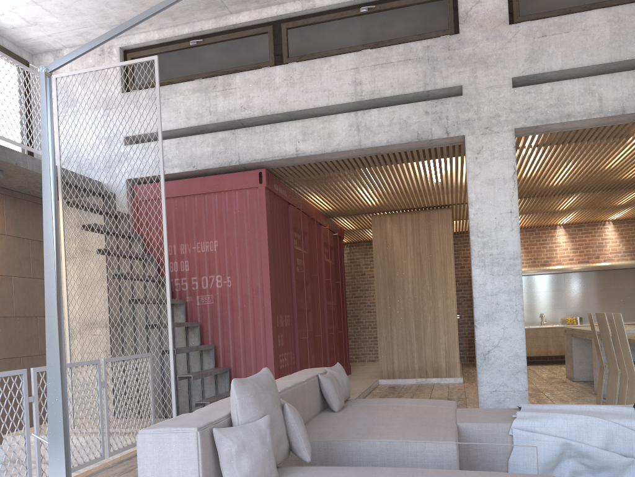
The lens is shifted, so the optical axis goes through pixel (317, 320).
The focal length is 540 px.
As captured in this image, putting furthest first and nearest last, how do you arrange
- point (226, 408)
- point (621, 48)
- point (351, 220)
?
point (351, 220) > point (621, 48) > point (226, 408)

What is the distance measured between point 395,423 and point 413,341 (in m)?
6.17

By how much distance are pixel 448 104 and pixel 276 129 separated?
6.68ft

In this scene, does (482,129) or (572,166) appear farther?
(572,166)

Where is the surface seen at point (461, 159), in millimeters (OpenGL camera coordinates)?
(1870, 2088, -7053)

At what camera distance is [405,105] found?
20.5 ft

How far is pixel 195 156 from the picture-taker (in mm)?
6919

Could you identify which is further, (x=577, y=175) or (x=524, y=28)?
(x=577, y=175)

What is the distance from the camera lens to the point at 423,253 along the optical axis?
1006 cm

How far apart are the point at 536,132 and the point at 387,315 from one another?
15.4ft

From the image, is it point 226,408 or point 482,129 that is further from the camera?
point 482,129

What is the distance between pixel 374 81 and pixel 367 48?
1.47ft

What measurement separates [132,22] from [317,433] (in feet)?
9.15

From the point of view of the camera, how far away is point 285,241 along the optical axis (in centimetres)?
760

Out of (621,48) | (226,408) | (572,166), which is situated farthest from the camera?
(572,166)

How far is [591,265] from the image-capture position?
12.4m

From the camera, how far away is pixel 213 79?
6.84m

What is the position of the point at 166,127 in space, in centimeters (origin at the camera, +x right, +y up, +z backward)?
(-195, 248, -701)

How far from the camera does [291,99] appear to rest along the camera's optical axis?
6.59m

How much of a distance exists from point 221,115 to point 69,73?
176cm

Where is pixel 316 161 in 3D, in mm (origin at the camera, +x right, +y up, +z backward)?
(-12, 1990, -6825)

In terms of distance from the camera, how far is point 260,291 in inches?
270

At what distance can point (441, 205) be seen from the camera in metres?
9.95
